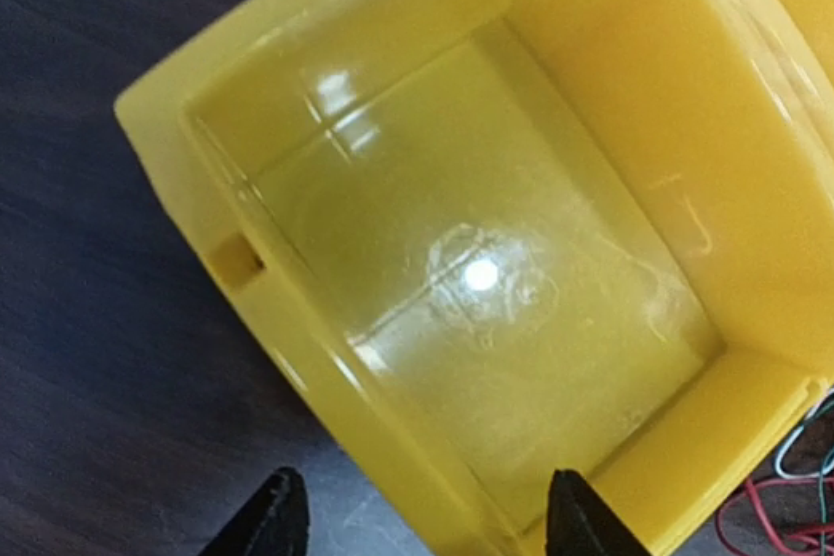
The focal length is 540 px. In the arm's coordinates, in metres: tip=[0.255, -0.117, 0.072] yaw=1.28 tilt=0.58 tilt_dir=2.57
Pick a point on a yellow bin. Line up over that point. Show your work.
Yellow bin: at (526, 210)
Spot straight below the gripper: (426, 497)
Gap right in the picture ≈ 0.042 m
Gap up in the picture ≈ 0.065 m
Picture right, in the arm's axes = (cos(yaw), sin(yaw)) = (cos(1.28), sin(1.28)) = (0.287, 0.958)
Picture up, in the arm's axes = (-sin(yaw), cos(yaw)) = (-0.958, 0.287)
Move = gap right × picture right + gap up × picture up = 0.042 × (0.287, 0.958) + 0.065 × (-0.958, 0.287) = (-0.050, 0.059) m
Target = tip + move = (0.255, -0.117) + (-0.050, 0.059) = (0.205, -0.058) m
Distance to move = √((-0.050)² + 0.059²) = 0.077 m
Lined up before the move (within 0.02 m)? 0.077 ≥ 0.02, so no
